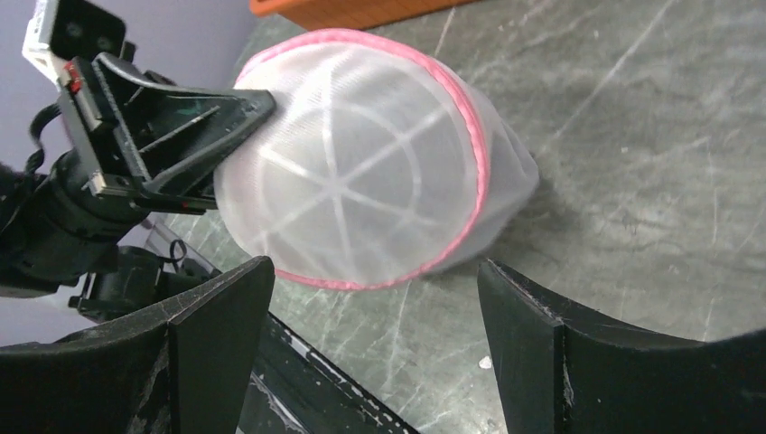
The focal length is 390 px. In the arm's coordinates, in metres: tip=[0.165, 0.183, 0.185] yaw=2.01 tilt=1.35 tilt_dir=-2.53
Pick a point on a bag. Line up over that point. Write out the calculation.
Bag: at (373, 187)
Spot straight below the gripper: (538, 321)
Gap right in the image ~ -0.028 m
Gap up in the image ~ 0.055 m
Image right, in the arm's axes = (cos(yaw), sin(yaw)) = (cos(2.01), sin(2.01)) = (-0.425, 0.905)
Image up, in the arm's axes = (-sin(yaw), cos(yaw)) = (-0.905, -0.425)
Move = gap right * image right + gap up * image up = -0.028 * (-0.425, 0.905) + 0.055 * (-0.905, -0.425) = (-0.038, -0.049) m
Goal = tip + move = (0.165, 0.183) + (-0.038, -0.049) = (0.127, 0.134) m
Distance to move = sqrt((-0.038)**2 + (-0.049)**2) = 0.062 m
Lined up before the move (within 0.02 m)? 0.062 >= 0.02, so no
